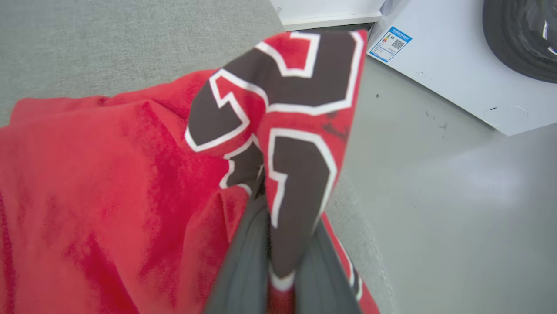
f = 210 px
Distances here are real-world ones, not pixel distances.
I'd like to know the distance between the spot at pixel 156,46 and the spot at pixel 227,18.

79 mm

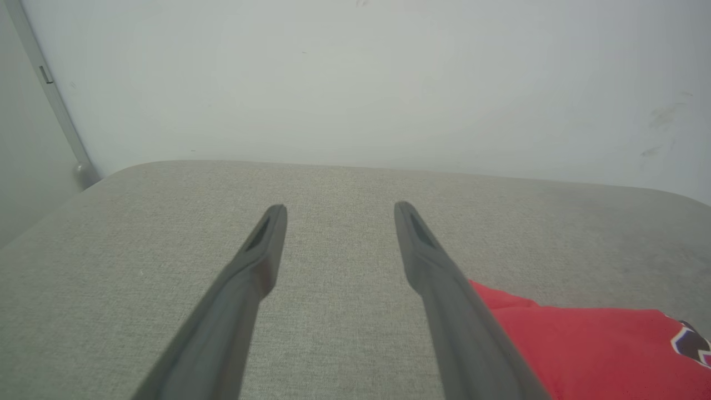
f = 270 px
I'd like to know the distance between the spot at pixel 178,66 and the spot at pixel 149,30.

80 mm

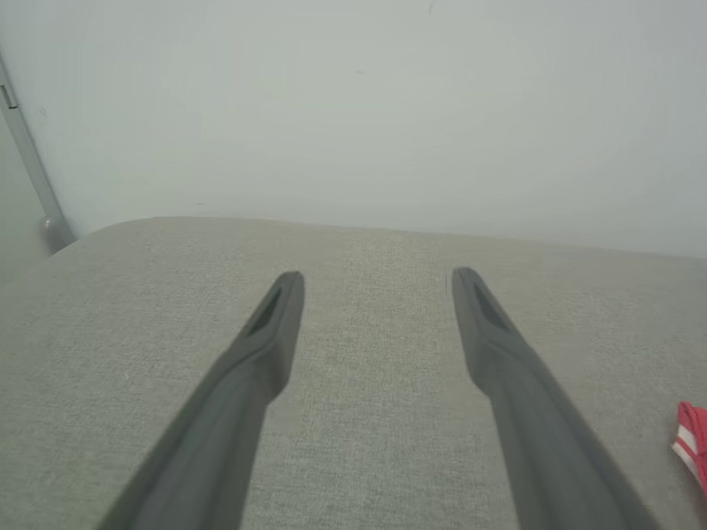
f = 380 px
I'd like to know the distance between the spot at pixel 256,282 and the spot at pixel 572,353.

273 mm

